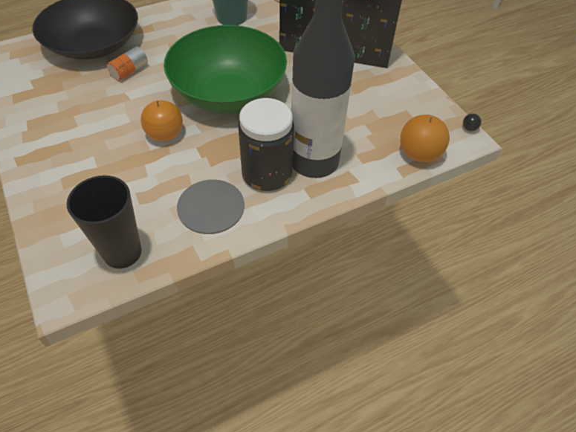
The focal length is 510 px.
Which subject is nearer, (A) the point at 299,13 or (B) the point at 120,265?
(B) the point at 120,265

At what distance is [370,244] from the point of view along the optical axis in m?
1.534

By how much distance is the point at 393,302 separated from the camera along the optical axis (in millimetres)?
1420

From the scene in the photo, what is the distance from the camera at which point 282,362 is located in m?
1.313

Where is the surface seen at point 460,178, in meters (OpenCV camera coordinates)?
(0.570, -0.123, 1.695)

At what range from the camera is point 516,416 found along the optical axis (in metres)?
1.246

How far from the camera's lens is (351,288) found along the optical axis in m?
1.443

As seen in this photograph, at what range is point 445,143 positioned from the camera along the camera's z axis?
29.12 inches

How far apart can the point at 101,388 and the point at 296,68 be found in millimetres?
999

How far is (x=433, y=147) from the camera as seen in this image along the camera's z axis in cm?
73.3

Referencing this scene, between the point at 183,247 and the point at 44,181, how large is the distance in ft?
0.789

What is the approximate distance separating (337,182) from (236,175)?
0.148 meters

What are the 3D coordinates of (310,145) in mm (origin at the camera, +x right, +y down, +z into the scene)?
(31, -97, 703)

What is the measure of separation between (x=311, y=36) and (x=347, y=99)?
0.337 feet

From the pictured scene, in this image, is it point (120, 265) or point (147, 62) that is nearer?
point (120, 265)

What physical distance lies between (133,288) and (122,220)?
0.346ft

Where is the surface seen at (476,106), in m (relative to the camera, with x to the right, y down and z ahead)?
(0.699, -0.406, 1.908)

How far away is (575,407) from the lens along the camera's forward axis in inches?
49.66

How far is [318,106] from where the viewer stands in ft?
2.118

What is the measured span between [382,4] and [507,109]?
4.167ft
